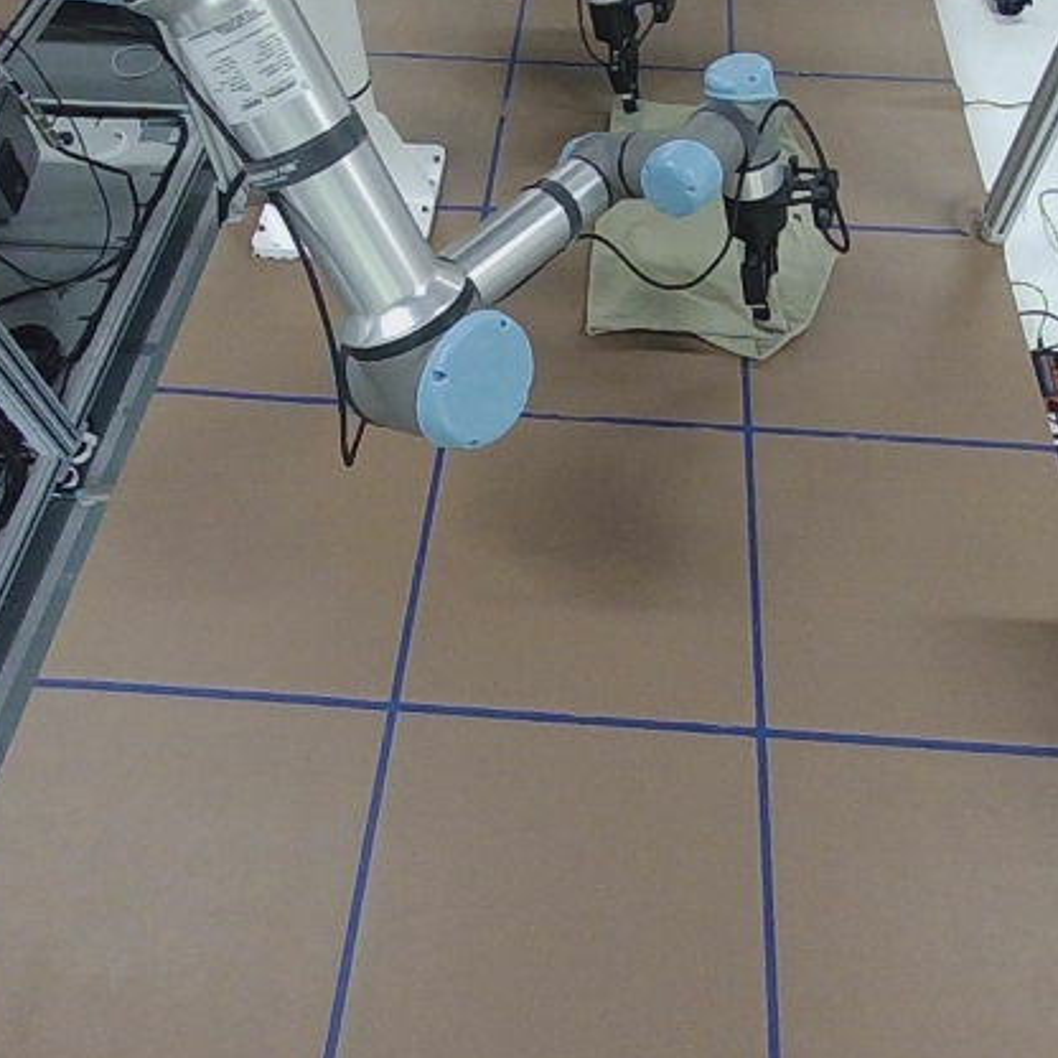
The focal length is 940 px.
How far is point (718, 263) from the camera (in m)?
1.071
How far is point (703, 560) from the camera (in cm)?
112.8
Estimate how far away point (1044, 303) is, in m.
1.499
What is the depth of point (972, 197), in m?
1.507
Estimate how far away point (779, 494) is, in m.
1.184
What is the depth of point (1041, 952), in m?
0.889
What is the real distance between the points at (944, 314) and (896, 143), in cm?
39.3
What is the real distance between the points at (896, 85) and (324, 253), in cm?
132.8
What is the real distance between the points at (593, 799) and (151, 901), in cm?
44.3
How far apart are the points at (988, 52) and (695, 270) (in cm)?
124.4
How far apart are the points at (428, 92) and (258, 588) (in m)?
0.967
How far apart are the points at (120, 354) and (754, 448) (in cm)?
176.3
